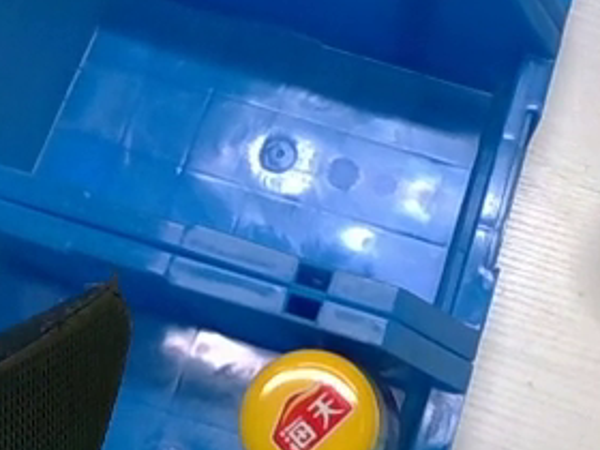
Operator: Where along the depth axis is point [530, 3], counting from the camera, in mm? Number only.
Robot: 337
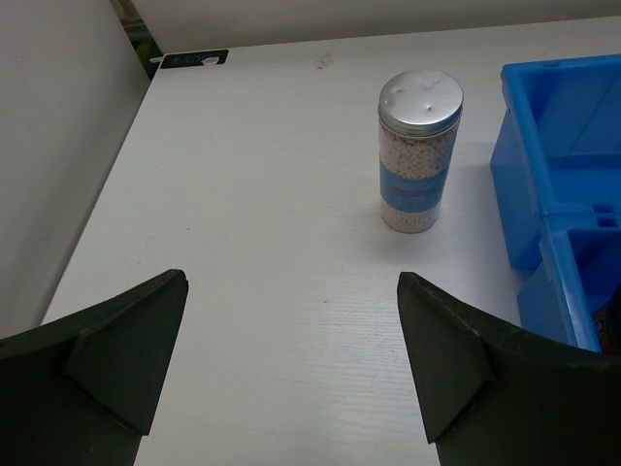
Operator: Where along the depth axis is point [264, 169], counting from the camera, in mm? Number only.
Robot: 459
